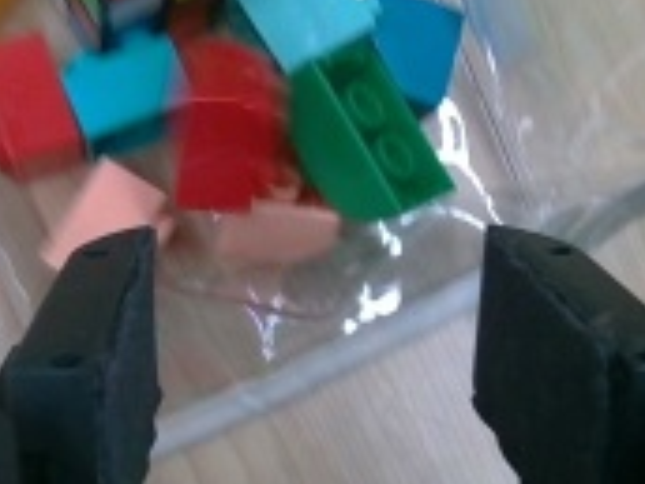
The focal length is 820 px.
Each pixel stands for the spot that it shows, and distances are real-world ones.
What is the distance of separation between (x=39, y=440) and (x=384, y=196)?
14.7cm

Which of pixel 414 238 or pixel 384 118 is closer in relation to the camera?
pixel 384 118

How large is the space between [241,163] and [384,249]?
0.067m

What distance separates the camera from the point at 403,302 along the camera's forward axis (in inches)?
10.14

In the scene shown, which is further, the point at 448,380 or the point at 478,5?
the point at 478,5

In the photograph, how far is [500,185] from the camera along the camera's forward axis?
27.4cm

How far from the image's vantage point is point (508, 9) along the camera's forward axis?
28.5 cm

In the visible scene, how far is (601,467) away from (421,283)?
18.5cm

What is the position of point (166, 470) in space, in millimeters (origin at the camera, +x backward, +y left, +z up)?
(-233, 45, -66)

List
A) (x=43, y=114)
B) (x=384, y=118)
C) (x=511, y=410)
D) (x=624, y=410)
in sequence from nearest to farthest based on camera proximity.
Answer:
(x=624, y=410)
(x=511, y=410)
(x=43, y=114)
(x=384, y=118)

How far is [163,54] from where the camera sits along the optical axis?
217 millimetres

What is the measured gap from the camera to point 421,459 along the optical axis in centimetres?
25.5

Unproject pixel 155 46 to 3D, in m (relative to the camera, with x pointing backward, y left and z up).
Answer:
(-0.217, 0.045, 0.053)

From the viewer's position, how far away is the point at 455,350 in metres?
0.262

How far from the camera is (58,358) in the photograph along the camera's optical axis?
0.237ft

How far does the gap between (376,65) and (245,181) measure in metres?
0.049

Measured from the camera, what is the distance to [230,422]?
24.0cm

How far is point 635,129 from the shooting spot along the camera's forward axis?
0.958ft

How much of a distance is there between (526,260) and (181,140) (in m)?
0.129

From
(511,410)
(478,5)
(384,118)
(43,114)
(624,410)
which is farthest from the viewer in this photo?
(478,5)

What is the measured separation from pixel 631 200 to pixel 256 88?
146mm

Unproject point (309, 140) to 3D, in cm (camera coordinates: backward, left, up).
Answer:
(-21.7, 0.4, 2.7)
